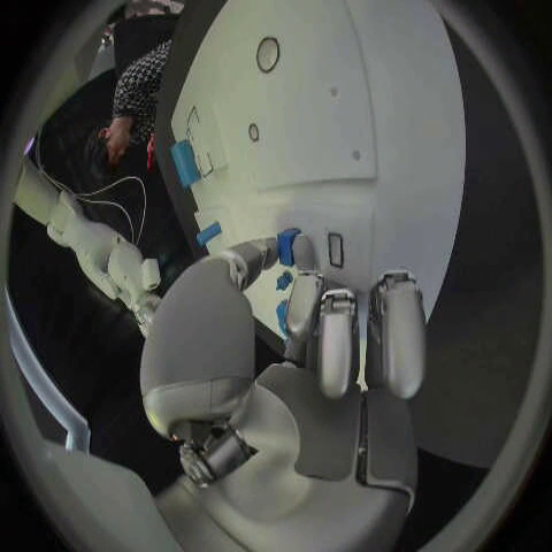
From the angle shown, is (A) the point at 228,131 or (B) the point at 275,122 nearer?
(B) the point at 275,122

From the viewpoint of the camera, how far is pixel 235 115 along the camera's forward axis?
111 millimetres

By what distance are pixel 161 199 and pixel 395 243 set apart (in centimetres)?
68.4

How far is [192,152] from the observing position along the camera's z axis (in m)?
0.190

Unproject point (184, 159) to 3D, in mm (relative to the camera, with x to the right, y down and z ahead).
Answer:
(-141, -142, 188)

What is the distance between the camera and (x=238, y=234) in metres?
0.201

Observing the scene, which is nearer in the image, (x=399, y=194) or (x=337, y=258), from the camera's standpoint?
(x=399, y=194)

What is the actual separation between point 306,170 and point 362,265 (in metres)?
0.066

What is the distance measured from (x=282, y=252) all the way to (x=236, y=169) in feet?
0.299

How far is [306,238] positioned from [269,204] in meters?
0.047

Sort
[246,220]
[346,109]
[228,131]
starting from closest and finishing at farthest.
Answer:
[346,109], [228,131], [246,220]

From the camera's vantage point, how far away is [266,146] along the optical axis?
0.351 feet

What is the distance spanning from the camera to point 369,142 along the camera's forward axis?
0.062 meters

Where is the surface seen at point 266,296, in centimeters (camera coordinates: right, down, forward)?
(-1.9, 2.6, 25.1)

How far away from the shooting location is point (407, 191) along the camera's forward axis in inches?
2.53

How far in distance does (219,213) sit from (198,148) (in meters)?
0.081

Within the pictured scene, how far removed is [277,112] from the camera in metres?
0.086

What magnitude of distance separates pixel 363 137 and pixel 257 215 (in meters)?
0.119

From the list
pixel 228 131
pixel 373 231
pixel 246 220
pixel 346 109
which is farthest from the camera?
pixel 246 220

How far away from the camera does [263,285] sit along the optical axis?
238mm

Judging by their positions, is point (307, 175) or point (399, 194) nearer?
point (399, 194)

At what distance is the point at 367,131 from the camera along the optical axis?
0.060 meters

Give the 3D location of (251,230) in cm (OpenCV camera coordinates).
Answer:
(-3.1, -4.2, 17.8)
